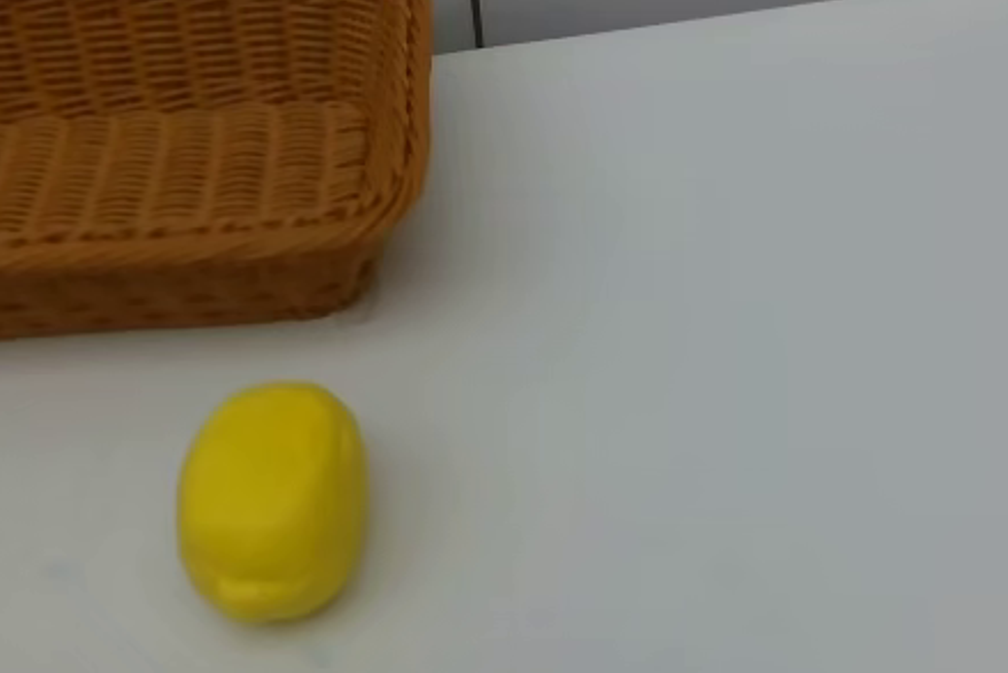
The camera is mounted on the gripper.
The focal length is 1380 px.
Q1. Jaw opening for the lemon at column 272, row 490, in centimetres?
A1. Approx. 5.9cm.

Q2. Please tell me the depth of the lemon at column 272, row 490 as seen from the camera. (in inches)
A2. Approx. 16.6in.

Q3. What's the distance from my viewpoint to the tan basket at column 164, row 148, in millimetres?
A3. Approx. 640mm.

